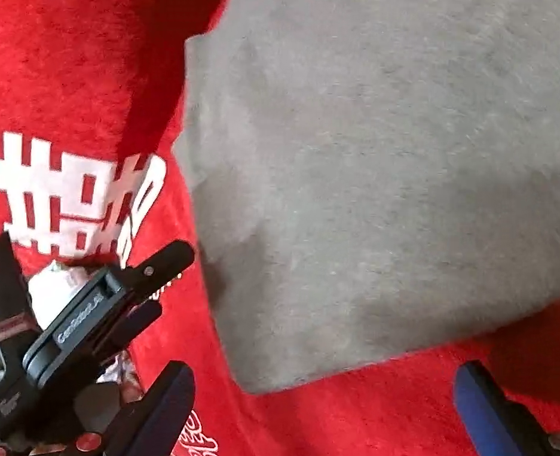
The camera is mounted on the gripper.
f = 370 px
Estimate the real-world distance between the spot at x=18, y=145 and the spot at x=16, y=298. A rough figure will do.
approx. 35cm

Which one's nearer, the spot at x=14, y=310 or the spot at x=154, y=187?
the spot at x=14, y=310

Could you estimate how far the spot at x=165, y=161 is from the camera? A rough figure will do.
approx. 49cm

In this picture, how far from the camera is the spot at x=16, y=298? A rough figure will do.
approx. 19cm

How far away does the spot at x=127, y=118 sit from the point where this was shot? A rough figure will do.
approx. 42cm

